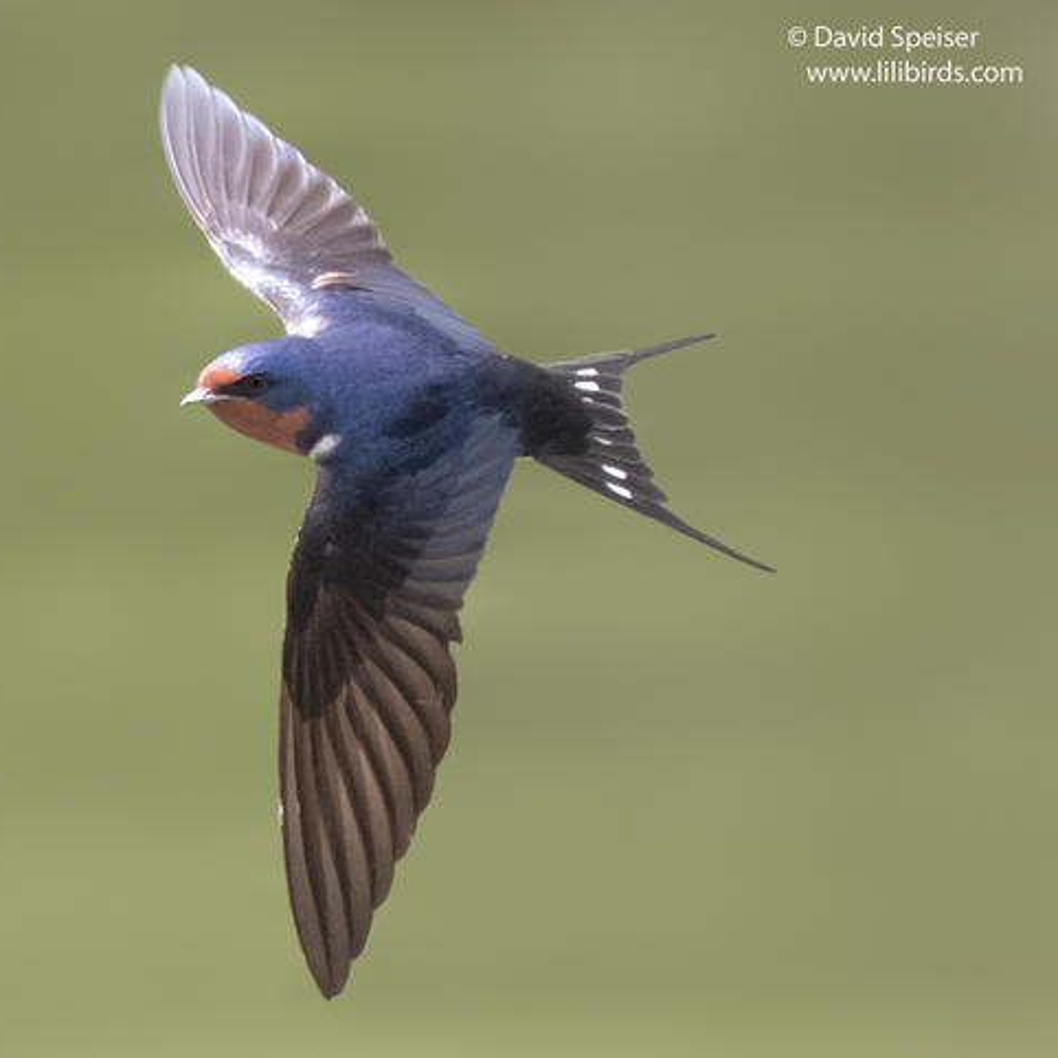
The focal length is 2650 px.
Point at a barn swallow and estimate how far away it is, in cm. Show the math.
Position in the image: (372, 488)
Opposite edges: (312, 165), (339, 988)
Size in pixels = √((339 - 312)² + (988 - 165)²) = 823 px
Real size ≈ 22.5 cm
Distance from the camera = focal length · real size / size in pixels = 2650 · 22.5 / 823 = 72.4 cm
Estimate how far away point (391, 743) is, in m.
0.722
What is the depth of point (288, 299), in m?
0.804
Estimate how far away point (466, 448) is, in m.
0.714
